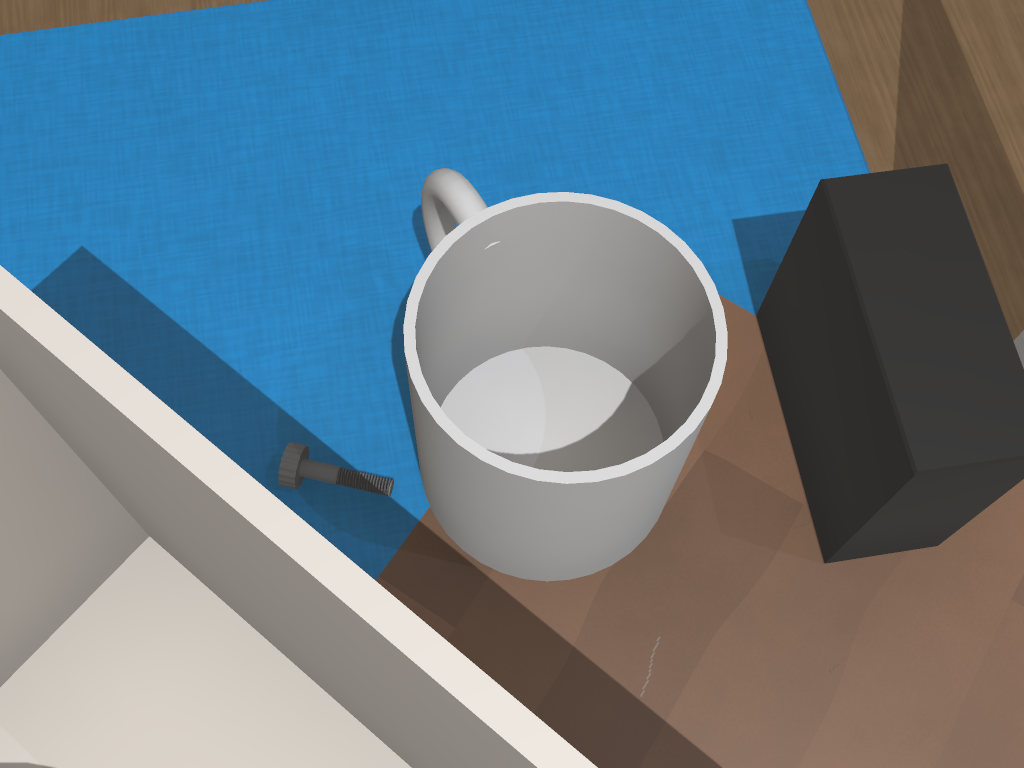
Give me the depth of the box seen at x=893, y=364. A rough figure will do. Answer: 31 cm
How far back from the lens is the bolt seen at x=324, y=472? A rough figure will do. Answer: 38 cm
Tell me the distance from the viewpoint to pixel x=733, y=303. A rough figure will do. Answer: 41 cm
I'm wondering how far the bolt seen at x=324, y=472 is from the mug seen at x=555, y=374. A rough figure will do. Answer: 8 cm
What is the distance between the camera and the mug seen at x=555, y=374? A rough figure will do. Answer: 40 cm
How far is the box seen at x=893, y=364 to pixel x=294, y=145? A rough figure will do. Answer: 24 cm
distance from camera to pixel x=294, y=145? A rough figure will do. Answer: 44 cm
